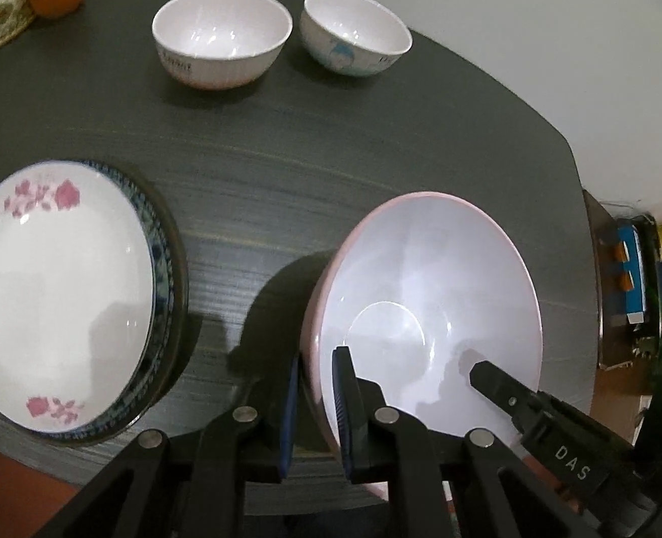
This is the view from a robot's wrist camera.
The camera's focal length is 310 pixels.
**Which is farther from the spot the photo was taken from, the point at (428, 75) or the point at (247, 277)?**
Probably the point at (428, 75).

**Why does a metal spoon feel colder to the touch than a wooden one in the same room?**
Metal conducts heat away from your skin faster than wood does, so it feels colder even at the same temperature.

**is the camera less than 30 centimeters away from the dark table at (269, 165)**
Yep

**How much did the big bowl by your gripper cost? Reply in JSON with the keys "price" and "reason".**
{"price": null, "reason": "I can't tell what the bowl cost from a photo."}

**From the camera's point of view, is the blue-patterned plate at (164, 251) or the large bowl at (421, 276) farther away?**
The large bowl is the more distant one.

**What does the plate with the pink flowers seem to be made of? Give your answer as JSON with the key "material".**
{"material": "glazed ceramic or a similar glossy material"}

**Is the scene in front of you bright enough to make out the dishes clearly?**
Yes, there is enough light to see the dishes clearly, with some shadows and shiny reflections on them.

